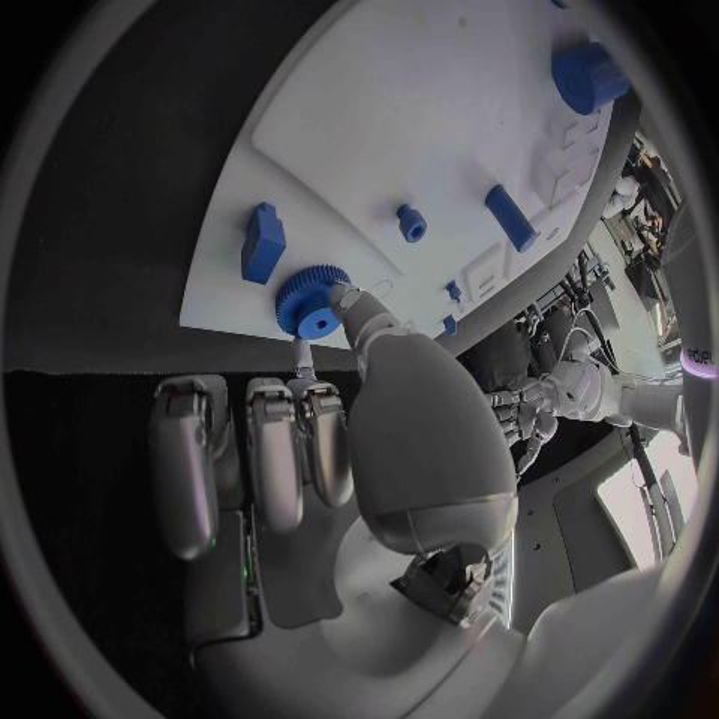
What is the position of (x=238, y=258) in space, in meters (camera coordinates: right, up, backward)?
(-0.061, 0.043, -0.092)

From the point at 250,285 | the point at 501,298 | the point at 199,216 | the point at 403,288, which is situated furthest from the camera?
the point at 501,298

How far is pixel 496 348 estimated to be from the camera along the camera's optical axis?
115.1cm

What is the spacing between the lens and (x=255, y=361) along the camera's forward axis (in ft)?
0.62

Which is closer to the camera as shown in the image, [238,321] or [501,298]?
[238,321]

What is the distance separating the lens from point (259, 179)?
6.6cm

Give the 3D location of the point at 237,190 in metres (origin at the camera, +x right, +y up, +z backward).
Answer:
(-0.049, 0.057, -0.066)

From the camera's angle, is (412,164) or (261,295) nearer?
(412,164)

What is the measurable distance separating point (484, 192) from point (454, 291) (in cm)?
11.6

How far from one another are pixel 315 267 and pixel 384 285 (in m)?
0.07

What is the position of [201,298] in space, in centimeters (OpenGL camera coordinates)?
(-9.2, 2.9, -10.0)

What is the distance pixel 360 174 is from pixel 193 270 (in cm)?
9.2

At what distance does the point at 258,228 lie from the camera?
6.8cm

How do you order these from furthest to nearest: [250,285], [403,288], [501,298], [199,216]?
[501,298]
[403,288]
[250,285]
[199,216]

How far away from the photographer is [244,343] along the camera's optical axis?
158mm

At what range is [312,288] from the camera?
12.2 cm

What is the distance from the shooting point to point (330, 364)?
0.895ft

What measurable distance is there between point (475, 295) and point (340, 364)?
0.682ft

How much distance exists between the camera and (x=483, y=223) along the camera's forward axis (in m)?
0.12

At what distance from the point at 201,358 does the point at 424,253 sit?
192 millimetres

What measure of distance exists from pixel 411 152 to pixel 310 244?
65 mm

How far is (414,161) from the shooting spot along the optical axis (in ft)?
0.23

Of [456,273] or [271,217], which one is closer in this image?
[271,217]
